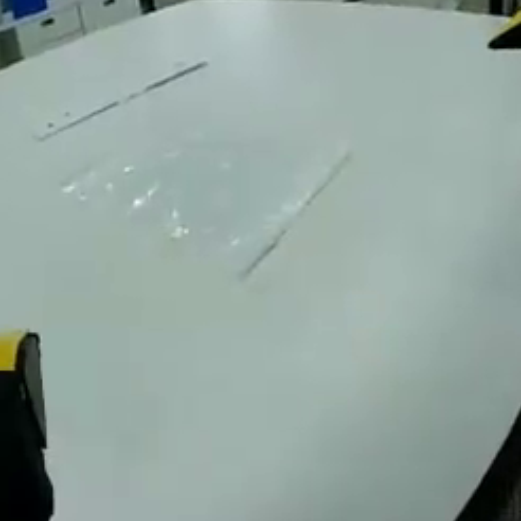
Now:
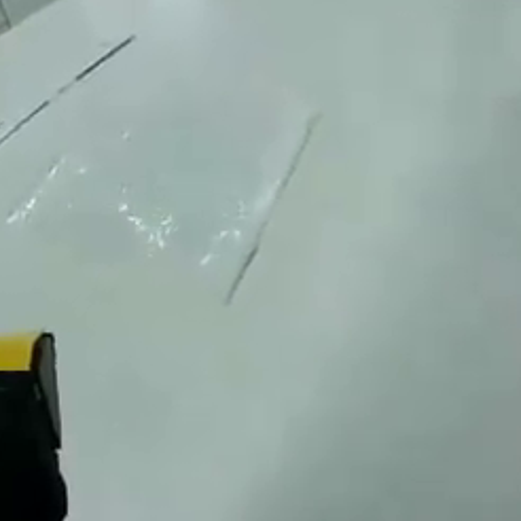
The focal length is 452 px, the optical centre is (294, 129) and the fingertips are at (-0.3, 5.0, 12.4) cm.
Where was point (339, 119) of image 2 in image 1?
[370, 162]
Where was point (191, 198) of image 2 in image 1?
[224, 204]
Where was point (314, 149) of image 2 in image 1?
[341, 181]
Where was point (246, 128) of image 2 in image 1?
[286, 155]
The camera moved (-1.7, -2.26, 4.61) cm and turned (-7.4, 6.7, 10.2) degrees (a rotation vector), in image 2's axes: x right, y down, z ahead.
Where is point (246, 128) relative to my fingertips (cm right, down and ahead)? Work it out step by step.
In image 1: (286, 155)
Lens distortion: small
With the camera's turn undone = (286, 155) rotated by (7.4, -6.7, -10.2) degrees = (233, 103)
Parallax in y = 103 - 128 = -25 px
Pixels from centre = 103 - 129 = -26 px
Depth = (focal length * move down - pixels from centre * move ahead) / parallax = (452 * (-2.26) - (-26) * 4.61) / (-25) = (-1021.52 - (-119.86)) / (-25) = -901.66 / (-25) = 36.1 cm
Right of the camera = (x - centre x) * depth / focal length = (246 - 294) * 36.1 / 452 = -3.8 cm
Down from the camera = (y - centre y) * depth / focal length = (128 - 129) * 36.1 / 452 = -0.1 cm
Offset = (right, down, depth) - fingertips = (-3.8, -0.1, 36.1) - (-0.3, 5.0, 12.4) = (-3.5, -5.1, 23.7) cm
Between the fingers? no
